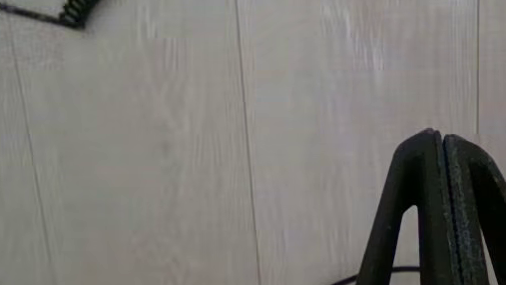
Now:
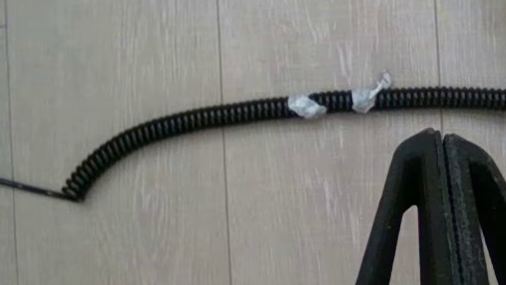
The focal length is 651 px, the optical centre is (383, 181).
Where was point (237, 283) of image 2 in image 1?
[252, 120]
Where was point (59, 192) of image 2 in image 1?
[56, 18]
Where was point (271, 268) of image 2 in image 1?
[288, 105]
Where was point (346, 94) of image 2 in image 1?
out of view
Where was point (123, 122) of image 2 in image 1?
out of view
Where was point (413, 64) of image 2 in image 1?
out of view
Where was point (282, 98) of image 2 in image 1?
out of view
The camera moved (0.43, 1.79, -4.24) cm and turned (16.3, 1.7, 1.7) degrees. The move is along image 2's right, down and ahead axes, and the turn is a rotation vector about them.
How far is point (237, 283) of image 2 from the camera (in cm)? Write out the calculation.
Same point in image 1: (252, 120)
Lens distortion: small
Without the rotation = (252, 120) rotated by (-16.3, -1.7, -1.7) degrees = (231, 311)
Disparity in y = 311 - 283 = 28 px
Pixels from centre = 311 - 181 = 130 px
Depth = (focal length * move down - pixels from centre * move ahead) / disparity = (651 * 1.79 - 130 * (-4.24)) / 28 = (1165.29 - (-551.2)) / 28 = 1716.49 / 28 = 61.3 cm
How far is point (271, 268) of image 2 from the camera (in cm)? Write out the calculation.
Same point in image 1: (288, 105)
Lens distortion: small
Without the rotation = (288, 105) rotated by (-16.3, -1.7, -1.7) degrees = (268, 295)
Disparity in y = 295 - 268 = 27 px
Pixels from centre = 295 - 181 = 114 px
Depth = (focal length * move down - pixels from centre * move ahead) / disparity = (651 * 1.79 - 114 * (-4.24)) / 27 = (1165.29 - (-483.36)) / 27 = 1648.65 / 27 = 61.1 cm
